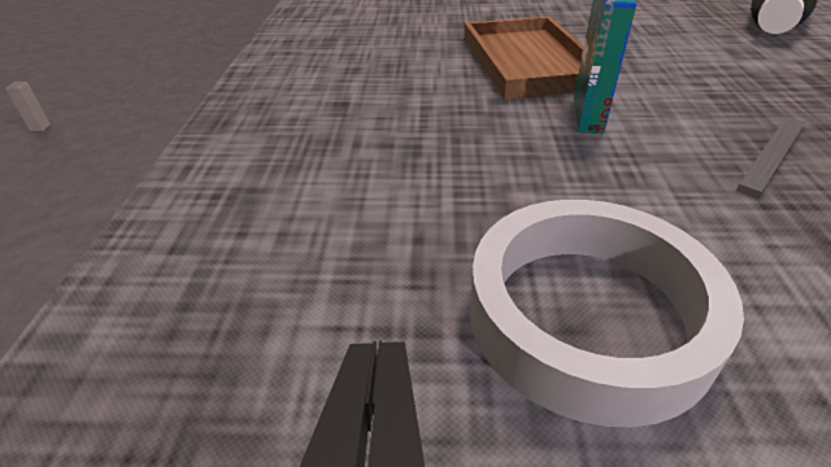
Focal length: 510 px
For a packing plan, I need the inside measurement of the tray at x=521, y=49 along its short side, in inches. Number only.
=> 2.8
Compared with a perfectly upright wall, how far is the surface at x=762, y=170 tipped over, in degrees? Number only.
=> 90
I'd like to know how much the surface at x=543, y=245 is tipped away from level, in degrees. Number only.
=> 90
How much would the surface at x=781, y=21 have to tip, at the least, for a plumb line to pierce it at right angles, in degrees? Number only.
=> 90
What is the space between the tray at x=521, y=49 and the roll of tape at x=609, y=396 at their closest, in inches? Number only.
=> 6.0
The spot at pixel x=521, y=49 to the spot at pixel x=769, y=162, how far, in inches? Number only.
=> 8.2
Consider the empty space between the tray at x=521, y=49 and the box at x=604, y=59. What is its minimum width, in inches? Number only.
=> 0.4
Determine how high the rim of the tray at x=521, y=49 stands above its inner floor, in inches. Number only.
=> 0.4
